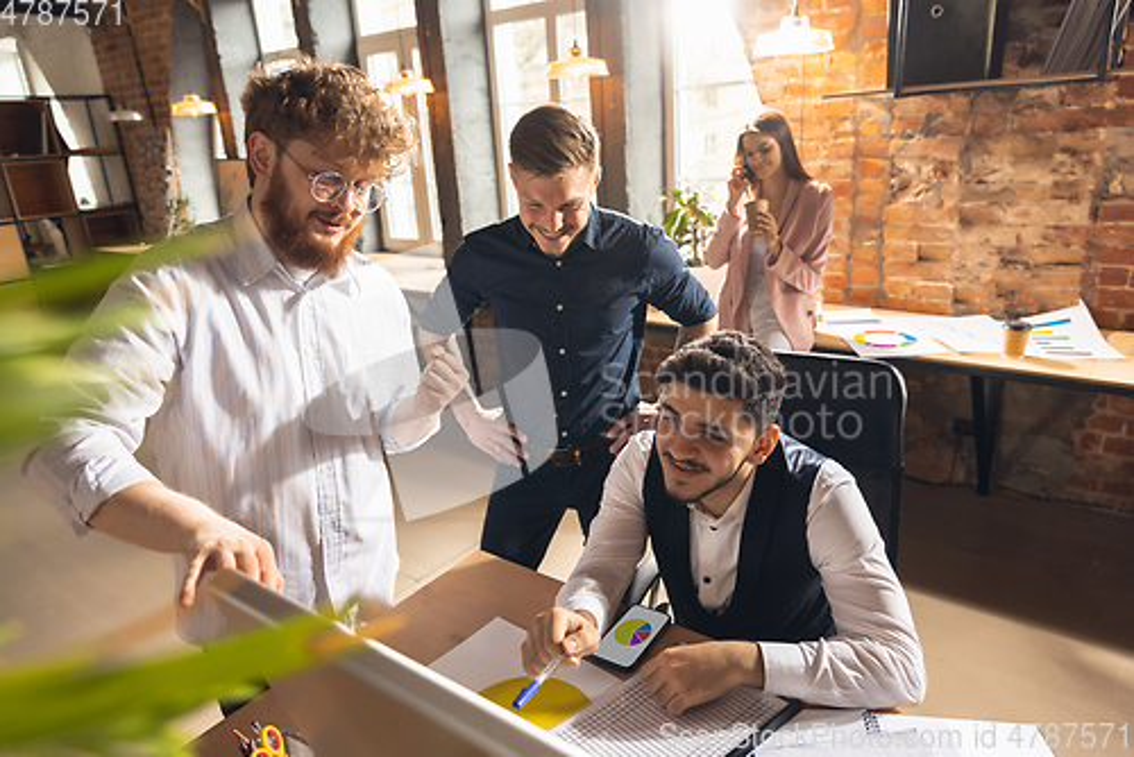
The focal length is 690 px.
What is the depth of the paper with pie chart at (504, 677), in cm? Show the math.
Opposite edges: (428, 666), (620, 681)
Actual size across the line of sight ~ 32.5 cm
Size in the image = sqrt((620 - 428)**2 + (681 - 666)**2) = 193 px
Distance = focal length * actual size / size in the image = 690 * 32.5 / 193 = 116.2 cm
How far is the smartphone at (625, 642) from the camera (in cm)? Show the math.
Opposite edges: (652, 609), (607, 667)
Actual size across the line of sight ~ 13.2 cm
Size in the image = sqrt((652 - 607)**2 + (667 - 609)**2) = 73 px
Distance = focal length * actual size / size in the image = 690 * 13.2 / 73 = 124.8 cm
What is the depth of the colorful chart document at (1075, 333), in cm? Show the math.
Opposite edges: (1027, 355), (1124, 355)
Actual size across the line of sight ~ 37.5 cm
Size in the image = 1124 - 1027 = 97 px
Distance = focal length * actual size / size in the image = 690 * 37.5 / 97 = 266.8 cm
